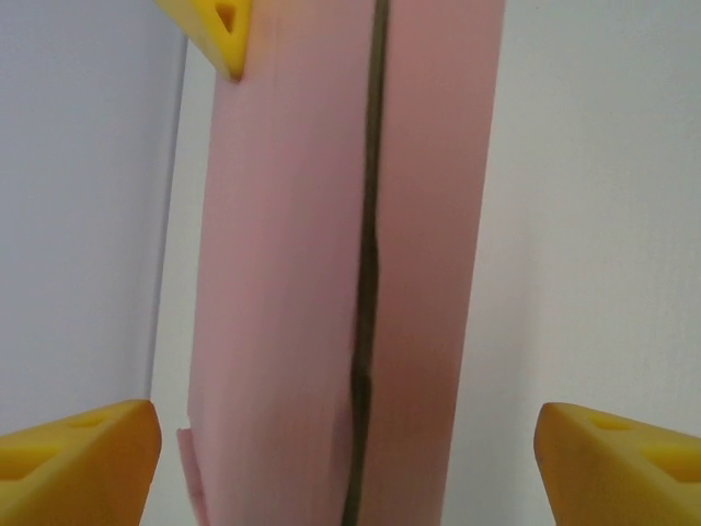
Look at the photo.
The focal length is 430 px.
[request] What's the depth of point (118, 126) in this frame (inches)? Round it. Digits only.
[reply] 21
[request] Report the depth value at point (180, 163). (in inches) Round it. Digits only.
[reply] 20
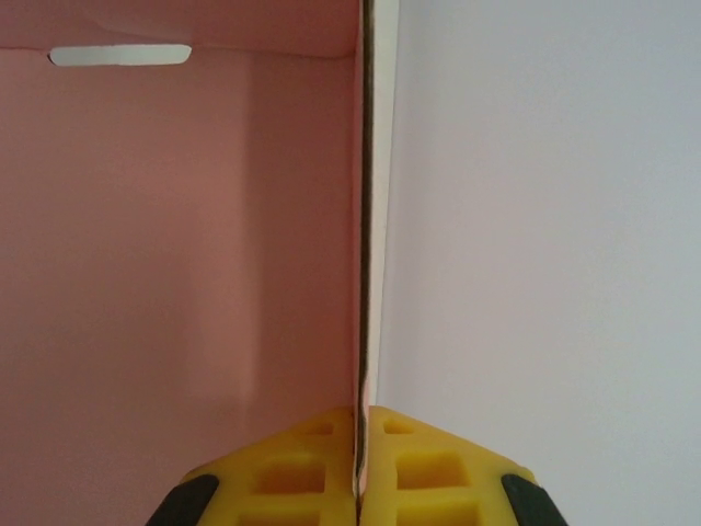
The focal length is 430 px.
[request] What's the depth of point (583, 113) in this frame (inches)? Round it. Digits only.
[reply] 16
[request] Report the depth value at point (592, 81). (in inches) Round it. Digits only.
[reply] 16
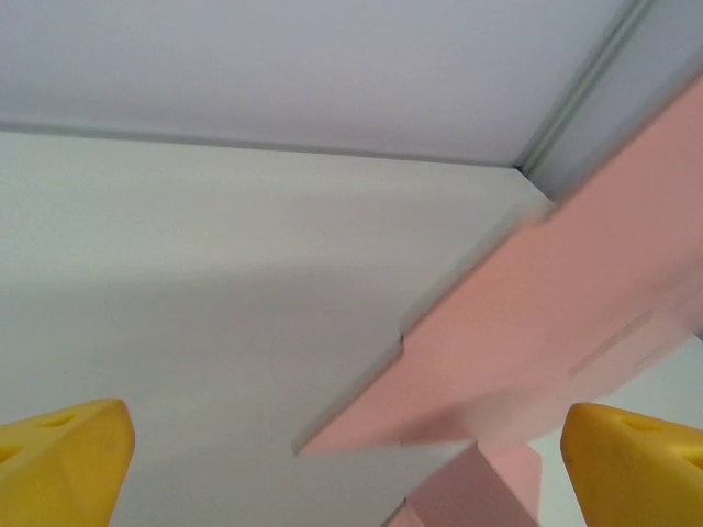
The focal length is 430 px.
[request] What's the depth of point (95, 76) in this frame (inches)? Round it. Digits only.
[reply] 19
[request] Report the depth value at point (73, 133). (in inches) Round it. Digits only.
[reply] 19
